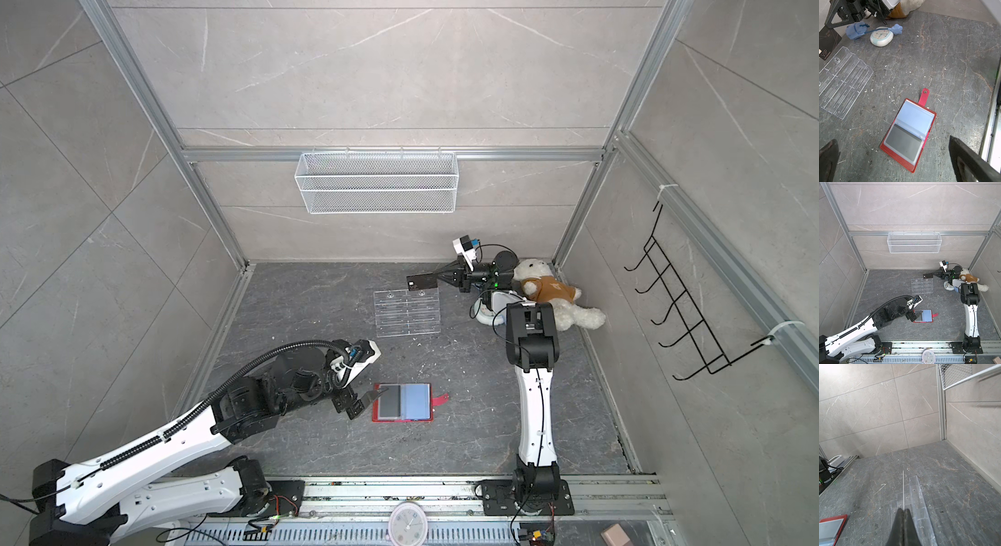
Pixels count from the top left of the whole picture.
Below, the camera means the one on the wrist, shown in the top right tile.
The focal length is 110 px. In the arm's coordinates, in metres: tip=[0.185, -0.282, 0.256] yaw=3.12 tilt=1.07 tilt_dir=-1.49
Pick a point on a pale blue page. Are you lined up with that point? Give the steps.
Pale blue page: at (915, 115)
Where the gripper would land if lowered straight down: (911, 158)
Gap right in the image: about 0.022 m
Gap up in the image: about 0.101 m
Image right, in the arm's axes = (cos(yaw), sin(yaw)) = (cos(3.12), sin(3.12)) = (-1.000, 0.022)
Image up, in the arm's axes = (-sin(yaw), cos(yaw)) = (-0.022, -1.000)
Move = gap right * image right + gap up * image up = 0.022 * (-1.000, 0.022) + 0.101 * (-0.022, -1.000) = (-0.024, -0.101) m
Goal = tip + move = (0.185, -0.282) + (-0.024, -0.101) = (0.161, -0.383) m
Length of the move = sqrt((-0.024)^2 + (-0.101)^2) = 0.104 m
Lined up (within 0.02 m)? 0.104 >= 0.02, so no
